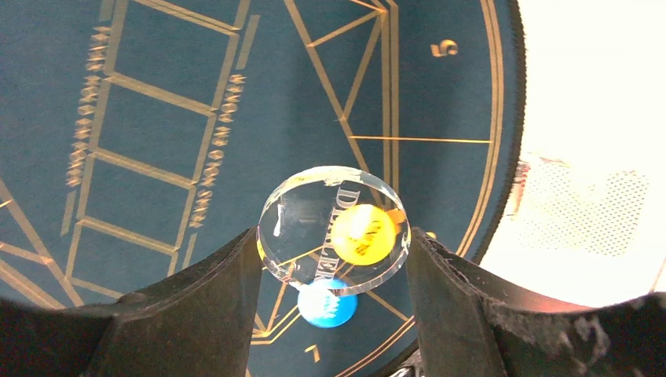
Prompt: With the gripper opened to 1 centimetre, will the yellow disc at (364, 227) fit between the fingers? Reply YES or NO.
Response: NO.

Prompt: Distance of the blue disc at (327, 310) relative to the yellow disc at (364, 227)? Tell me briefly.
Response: ~18.6 centimetres

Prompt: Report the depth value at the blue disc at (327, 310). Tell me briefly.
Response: Approximately 29.6 centimetres.

